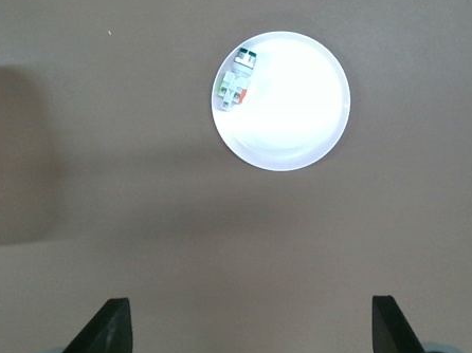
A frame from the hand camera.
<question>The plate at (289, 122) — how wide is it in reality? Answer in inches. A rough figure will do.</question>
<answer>Maybe 7 in.</answer>
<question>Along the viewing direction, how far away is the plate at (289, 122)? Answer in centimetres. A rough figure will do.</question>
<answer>Its depth is about 56 cm.</answer>
